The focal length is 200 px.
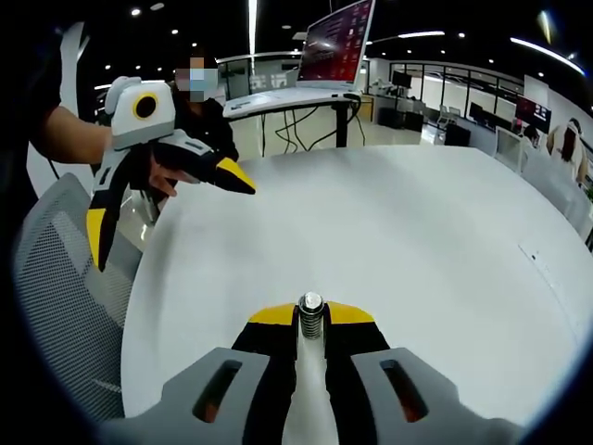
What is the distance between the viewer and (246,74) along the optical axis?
430.1 centimetres

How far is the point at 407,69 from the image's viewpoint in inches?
159.74

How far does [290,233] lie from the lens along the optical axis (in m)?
0.239

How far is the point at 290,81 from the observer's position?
458.9cm

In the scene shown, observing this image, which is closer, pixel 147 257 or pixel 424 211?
pixel 147 257

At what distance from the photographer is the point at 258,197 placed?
0.305 m

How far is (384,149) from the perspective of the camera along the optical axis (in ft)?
1.590

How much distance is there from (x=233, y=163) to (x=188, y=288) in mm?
141

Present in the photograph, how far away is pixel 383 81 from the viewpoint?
4.457 meters

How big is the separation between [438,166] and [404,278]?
390mm

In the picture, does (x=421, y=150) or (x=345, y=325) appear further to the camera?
(x=421, y=150)

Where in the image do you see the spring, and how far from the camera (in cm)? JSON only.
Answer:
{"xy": [312, 320], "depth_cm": 11.3}

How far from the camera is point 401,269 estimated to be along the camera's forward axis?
0.608ft

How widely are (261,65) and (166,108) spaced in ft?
19.574

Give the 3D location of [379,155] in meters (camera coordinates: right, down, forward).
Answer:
(0.186, -0.158, 0.450)

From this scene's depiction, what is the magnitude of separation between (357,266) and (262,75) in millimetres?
6001

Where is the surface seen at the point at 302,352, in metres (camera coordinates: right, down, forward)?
(-0.002, 0.104, 0.127)

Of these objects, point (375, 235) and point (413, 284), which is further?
point (375, 235)
